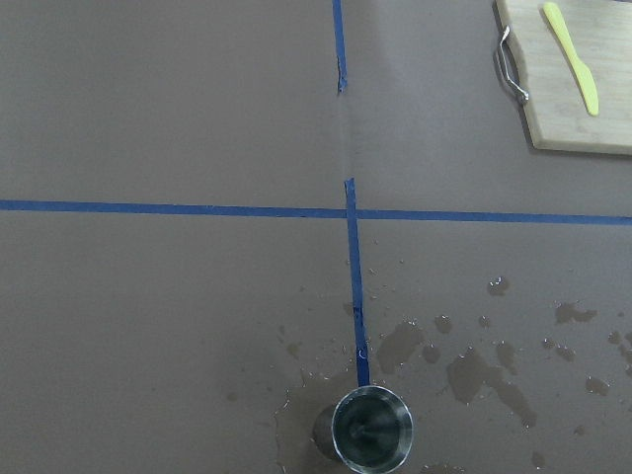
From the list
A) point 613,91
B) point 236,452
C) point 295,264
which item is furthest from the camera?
point 613,91

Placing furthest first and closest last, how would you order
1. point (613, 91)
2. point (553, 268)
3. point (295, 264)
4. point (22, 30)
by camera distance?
1. point (613, 91)
2. point (22, 30)
3. point (553, 268)
4. point (295, 264)

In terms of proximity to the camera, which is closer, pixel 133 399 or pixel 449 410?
pixel 133 399

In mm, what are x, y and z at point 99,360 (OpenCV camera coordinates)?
(-174, 97, 367)

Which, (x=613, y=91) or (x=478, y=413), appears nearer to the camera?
(x=478, y=413)

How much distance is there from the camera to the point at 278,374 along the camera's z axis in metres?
0.38

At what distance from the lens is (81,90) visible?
18.42 inches

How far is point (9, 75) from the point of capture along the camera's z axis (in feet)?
1.52

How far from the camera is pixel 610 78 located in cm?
54.5

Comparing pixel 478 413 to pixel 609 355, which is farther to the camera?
pixel 609 355

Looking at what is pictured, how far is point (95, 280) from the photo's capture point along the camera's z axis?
0.39 metres

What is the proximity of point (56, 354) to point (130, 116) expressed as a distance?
0.780 feet

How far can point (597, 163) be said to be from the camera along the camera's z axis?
1.680 ft

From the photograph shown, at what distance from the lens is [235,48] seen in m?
0.51

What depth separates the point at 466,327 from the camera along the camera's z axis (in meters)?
0.42

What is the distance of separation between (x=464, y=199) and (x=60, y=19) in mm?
478

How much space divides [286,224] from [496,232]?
8.25 inches

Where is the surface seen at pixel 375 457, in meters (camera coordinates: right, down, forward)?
(0.036, 0.132, 0.277)

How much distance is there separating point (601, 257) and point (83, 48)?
0.58 metres

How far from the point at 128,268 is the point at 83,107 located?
0.18 meters

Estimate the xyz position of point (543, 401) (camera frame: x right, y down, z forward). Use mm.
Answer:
(197, 140, 397)

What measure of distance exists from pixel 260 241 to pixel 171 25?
0.28 meters

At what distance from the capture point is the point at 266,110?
0.49 meters
